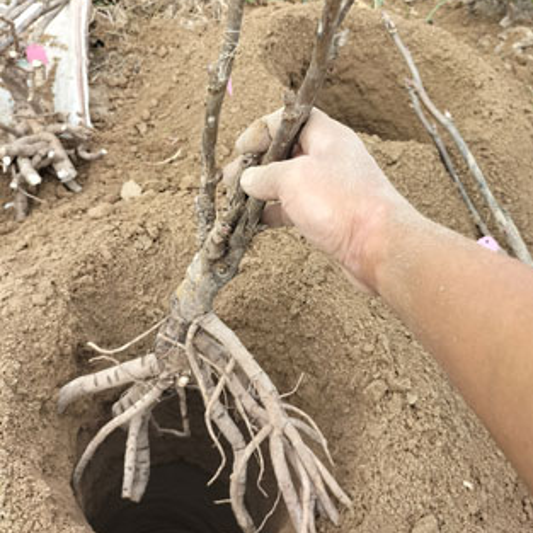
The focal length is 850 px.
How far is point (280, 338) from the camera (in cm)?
101.5
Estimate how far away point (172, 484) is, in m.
1.246
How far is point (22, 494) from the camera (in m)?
0.804
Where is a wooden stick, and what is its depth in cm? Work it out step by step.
Position in the image: (464, 152)
Opposite edges: (383, 14), (532, 266)
Apparent size = sqrt((532 - 383)**2 + (266 - 14)**2) = 293 px
Physical size ~ 38.0 cm
Distance = focal length * physical size / apparent size = 850 * 38.0 / 293 = 110.2 cm
